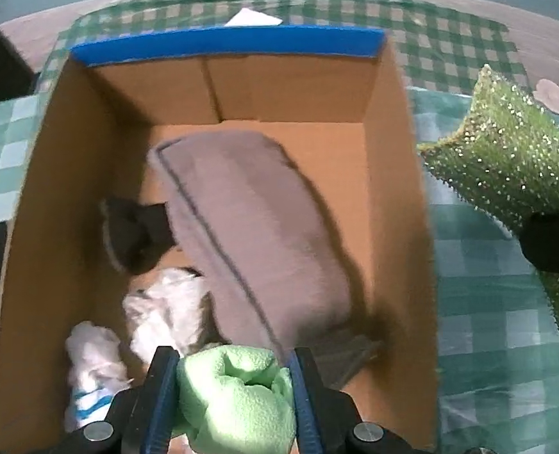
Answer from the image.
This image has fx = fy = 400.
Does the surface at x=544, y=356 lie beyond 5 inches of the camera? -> Yes
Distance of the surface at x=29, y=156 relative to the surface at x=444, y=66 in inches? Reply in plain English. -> The distance from the surface at x=444, y=66 to the surface at x=29, y=156 is 33.2 inches.
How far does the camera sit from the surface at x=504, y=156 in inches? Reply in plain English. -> The camera sees the surface at x=504, y=156 at a depth of 3.5 inches.
